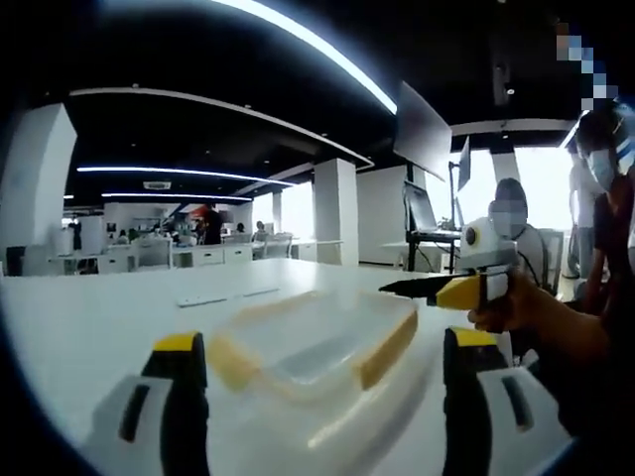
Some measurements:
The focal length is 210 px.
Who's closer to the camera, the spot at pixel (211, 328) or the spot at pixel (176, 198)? The spot at pixel (211, 328), I think.
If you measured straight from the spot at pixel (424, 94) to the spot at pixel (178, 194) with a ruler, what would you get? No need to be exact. Looks like 7.0 meters.
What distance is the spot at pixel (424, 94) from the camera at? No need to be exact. About 2.5 meters from the camera.
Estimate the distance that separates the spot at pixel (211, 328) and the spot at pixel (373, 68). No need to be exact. Somewhere around 3.1 meters.
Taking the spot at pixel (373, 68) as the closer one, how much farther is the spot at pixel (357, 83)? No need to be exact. About 0.3 meters.
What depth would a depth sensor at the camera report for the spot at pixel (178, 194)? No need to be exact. The spot at pixel (178, 194) sits about 5.5 meters away.
